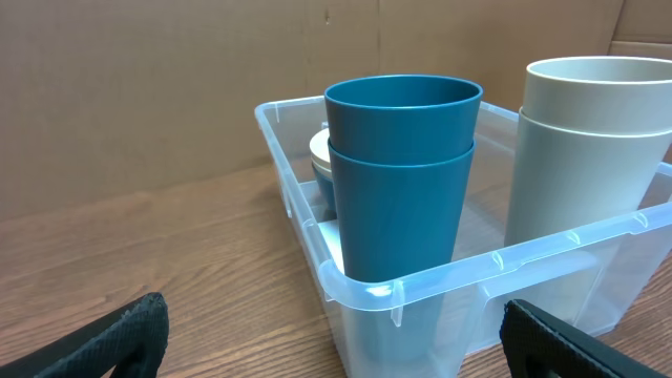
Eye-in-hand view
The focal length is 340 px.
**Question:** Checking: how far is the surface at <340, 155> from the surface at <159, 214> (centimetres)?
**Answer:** ~39.7 centimetres.

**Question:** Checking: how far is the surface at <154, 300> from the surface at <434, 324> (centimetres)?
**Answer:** ~15.8 centimetres.

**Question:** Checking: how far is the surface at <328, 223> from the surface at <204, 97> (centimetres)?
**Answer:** ~29.2 centimetres.

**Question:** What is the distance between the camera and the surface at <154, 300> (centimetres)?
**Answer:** ~8.9 centimetres.

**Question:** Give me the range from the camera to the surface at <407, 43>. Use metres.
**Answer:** ~0.631 metres.

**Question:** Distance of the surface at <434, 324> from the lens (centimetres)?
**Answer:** ~19.7 centimetres.

